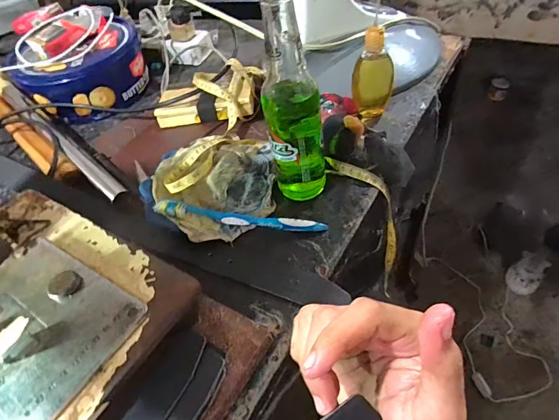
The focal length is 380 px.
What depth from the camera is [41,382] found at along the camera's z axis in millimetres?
266

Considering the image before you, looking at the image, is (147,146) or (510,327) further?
(510,327)

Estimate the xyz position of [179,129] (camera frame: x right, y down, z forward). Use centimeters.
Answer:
(-13.9, -11.2, 52.5)

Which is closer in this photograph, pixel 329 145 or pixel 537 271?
pixel 329 145

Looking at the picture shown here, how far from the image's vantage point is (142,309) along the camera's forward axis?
29.5cm

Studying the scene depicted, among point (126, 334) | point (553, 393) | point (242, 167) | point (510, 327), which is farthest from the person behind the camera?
point (510, 327)

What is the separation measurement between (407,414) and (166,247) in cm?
29.9

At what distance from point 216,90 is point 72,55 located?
0.23m

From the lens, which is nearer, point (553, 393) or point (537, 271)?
point (553, 393)

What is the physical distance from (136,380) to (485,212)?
1.18 meters

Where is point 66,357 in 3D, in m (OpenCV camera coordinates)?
(-0.157, 0.108, 0.277)

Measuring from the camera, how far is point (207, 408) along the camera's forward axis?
0.899ft

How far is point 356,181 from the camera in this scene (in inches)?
16.86

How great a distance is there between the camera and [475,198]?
3.933 ft

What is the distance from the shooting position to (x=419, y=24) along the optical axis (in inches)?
23.16

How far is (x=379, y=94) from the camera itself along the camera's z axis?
46.8 cm

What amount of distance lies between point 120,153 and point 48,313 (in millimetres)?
255

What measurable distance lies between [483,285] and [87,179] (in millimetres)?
1102

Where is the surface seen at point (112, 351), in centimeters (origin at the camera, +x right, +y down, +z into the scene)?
(-12.3, 10.4, 27.7)

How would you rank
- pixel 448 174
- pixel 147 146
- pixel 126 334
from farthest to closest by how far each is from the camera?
pixel 448 174, pixel 147 146, pixel 126 334

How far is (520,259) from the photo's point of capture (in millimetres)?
1092

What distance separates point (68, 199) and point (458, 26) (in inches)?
23.90

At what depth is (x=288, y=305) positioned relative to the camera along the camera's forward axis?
342 mm
